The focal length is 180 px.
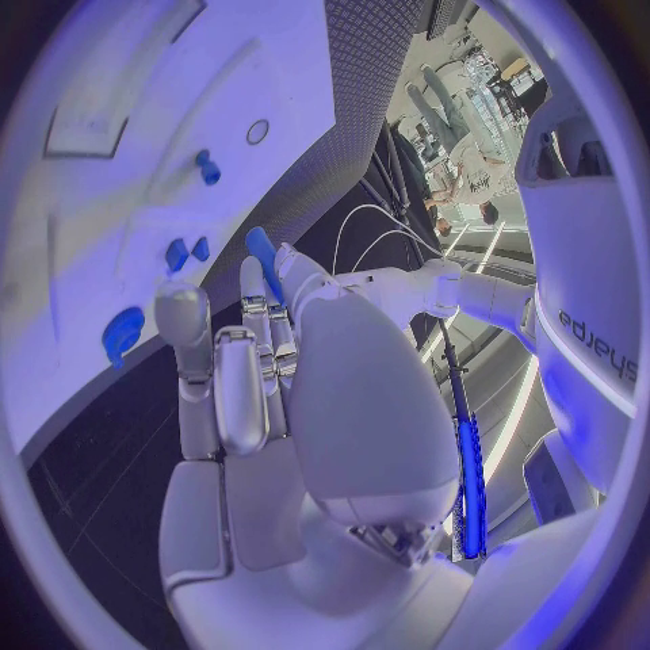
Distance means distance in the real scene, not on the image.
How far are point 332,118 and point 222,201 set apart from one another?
157 mm

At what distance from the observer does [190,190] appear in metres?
0.114

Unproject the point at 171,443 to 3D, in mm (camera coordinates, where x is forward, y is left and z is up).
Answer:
(536, 596, -386)

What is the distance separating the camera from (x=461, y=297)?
356mm

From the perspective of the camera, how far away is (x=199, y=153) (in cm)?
9.3

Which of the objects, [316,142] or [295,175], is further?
[295,175]

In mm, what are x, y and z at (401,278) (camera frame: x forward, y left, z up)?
(332, -160, 71)

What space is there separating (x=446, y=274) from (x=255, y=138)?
16.75 inches

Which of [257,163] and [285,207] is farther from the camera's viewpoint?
[285,207]

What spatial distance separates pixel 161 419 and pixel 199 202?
0.777 meters

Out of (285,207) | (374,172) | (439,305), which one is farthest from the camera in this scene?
(374,172)

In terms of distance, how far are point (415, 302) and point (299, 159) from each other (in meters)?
0.303

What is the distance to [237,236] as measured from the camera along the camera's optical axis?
26.1 centimetres

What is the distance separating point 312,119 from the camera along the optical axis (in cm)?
15.4

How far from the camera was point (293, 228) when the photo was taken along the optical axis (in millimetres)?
468

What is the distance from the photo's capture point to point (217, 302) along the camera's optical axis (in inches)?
17.89

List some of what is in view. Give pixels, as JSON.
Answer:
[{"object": "board", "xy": [122, 83]}]

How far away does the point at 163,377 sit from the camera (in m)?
0.612
